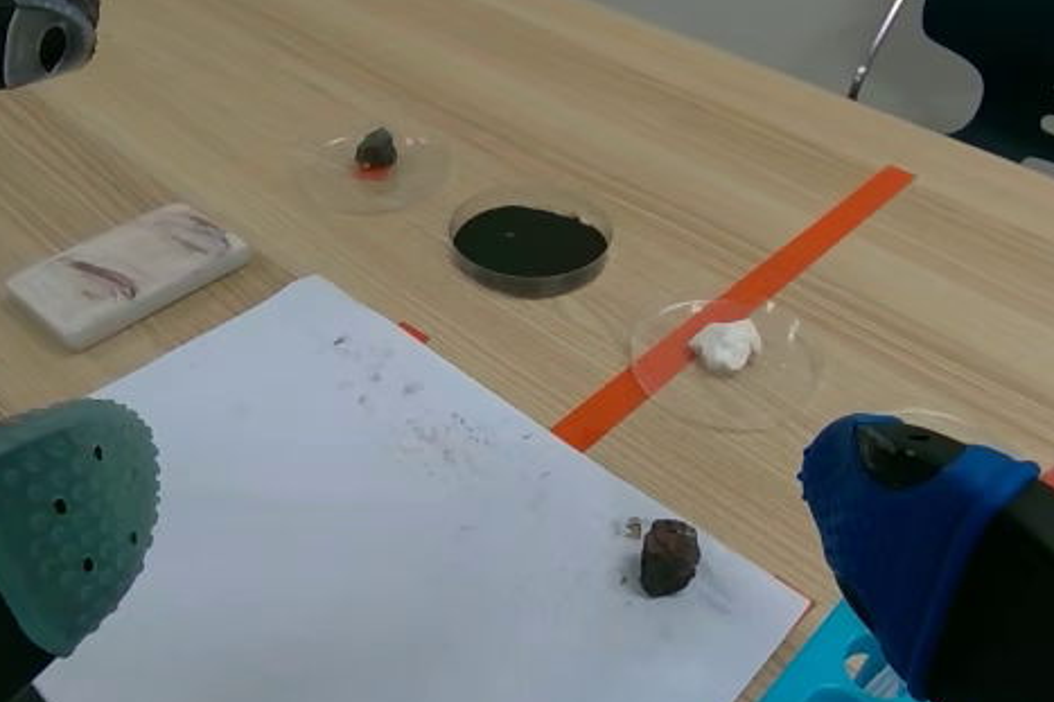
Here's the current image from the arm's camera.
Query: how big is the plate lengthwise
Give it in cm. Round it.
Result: 10 centimetres
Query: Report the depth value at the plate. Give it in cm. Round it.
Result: 43 centimetres
